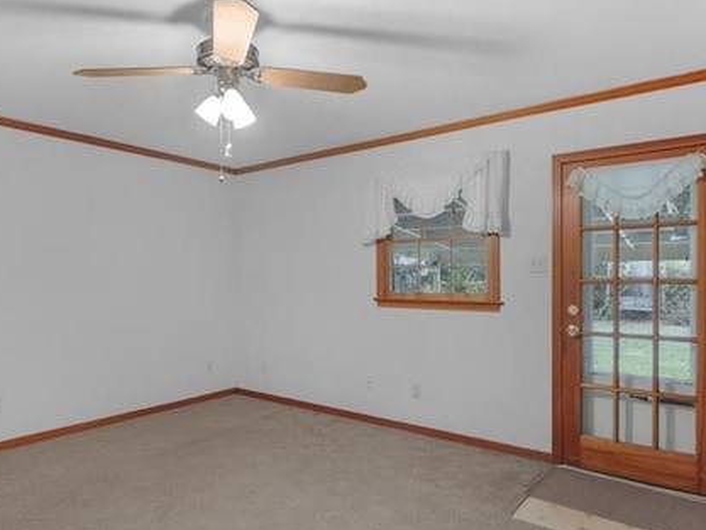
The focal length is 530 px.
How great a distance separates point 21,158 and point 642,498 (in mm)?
4494

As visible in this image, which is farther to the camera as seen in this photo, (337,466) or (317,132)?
(317,132)

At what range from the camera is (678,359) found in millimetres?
3276

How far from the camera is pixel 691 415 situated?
323cm

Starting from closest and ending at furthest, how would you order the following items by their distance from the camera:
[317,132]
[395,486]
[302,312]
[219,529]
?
[219,529], [395,486], [317,132], [302,312]

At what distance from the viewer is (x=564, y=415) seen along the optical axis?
3548 mm

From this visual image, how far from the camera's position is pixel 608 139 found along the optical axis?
3.45 metres

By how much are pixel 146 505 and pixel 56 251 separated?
2.13 meters

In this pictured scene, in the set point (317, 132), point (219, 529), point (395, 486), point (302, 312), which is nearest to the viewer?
point (219, 529)

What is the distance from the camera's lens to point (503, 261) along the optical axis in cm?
383

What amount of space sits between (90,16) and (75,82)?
891 mm

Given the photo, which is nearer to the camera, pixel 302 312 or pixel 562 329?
pixel 562 329

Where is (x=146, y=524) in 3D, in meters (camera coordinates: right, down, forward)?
(-1.03, 1.28, 2.54)

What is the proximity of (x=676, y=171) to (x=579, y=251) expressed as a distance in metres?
0.67

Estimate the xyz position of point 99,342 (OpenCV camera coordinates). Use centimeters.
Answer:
(-207, 63, 414)

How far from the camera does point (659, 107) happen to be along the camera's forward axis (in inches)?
130

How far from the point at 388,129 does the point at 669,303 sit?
2152mm

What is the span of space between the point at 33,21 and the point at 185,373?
11.0 feet

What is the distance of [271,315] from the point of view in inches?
201

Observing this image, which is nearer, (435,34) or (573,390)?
(435,34)

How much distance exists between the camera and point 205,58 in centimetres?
227

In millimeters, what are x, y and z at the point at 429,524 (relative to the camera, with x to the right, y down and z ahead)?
(366, 1283, 2674)

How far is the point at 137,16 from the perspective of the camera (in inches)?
86.3
